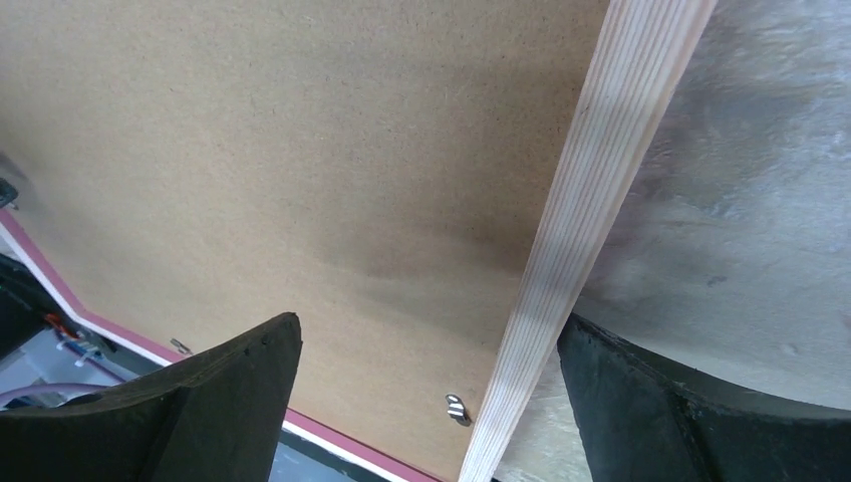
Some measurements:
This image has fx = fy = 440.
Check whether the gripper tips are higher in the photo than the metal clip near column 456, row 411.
yes

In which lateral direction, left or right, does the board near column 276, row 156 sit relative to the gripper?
left

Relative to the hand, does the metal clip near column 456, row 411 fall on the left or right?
right

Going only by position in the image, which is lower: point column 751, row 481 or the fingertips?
point column 751, row 481

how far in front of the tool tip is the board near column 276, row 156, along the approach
4.4 cm

